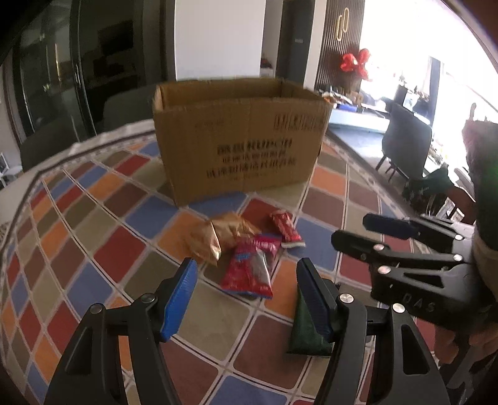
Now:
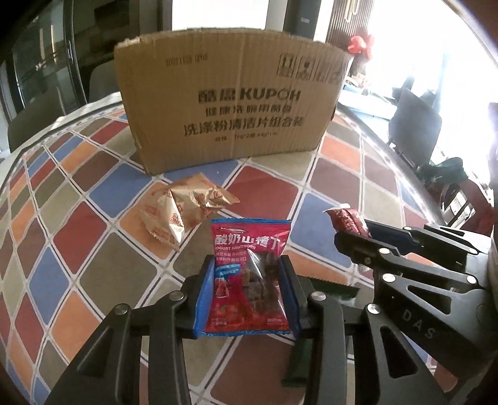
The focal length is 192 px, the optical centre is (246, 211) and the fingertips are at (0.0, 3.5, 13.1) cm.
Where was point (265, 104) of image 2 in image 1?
[265, 151]
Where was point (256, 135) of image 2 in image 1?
[259, 174]
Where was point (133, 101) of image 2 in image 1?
[170, 154]
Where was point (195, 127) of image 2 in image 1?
[215, 171]
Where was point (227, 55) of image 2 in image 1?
[237, 119]
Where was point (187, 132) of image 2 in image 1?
[209, 175]
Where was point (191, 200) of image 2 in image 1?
[227, 230]
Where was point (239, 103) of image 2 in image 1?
[246, 153]
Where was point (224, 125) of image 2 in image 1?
[236, 169]
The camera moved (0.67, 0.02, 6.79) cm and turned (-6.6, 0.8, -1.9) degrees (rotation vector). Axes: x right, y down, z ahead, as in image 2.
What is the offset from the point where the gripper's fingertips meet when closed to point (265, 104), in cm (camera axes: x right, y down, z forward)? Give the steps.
Match in image 1: (265, 151)
Lens distortion: too large to triangulate
Depth ≈ 16.6 cm
Right of the camera ≈ 1.8 cm
Down from the camera ≈ -10.5 cm
From the fingertips = (right, down, depth) - fingertips = (1.8, -10.5, 16.6) - (0.0, 3.5, 13.1) = (1.8, -14.0, 3.5) cm
Is that point where the fingertips would close? no
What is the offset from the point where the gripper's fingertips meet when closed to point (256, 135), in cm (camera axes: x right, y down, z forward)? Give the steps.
Match in image 1: (259, 174)
Lens distortion: too large to triangulate
Depth ≈ 19.9 cm
Right of the camera ≈ 1.0 cm
Down from the camera ≈ -8.5 cm
From the fingertips = (right, down, depth) - fingertips = (1.0, -8.5, 19.9) - (0.0, 3.5, 13.1) = (1.0, -12.0, 6.8) cm
Is that point where the fingertips would close? no
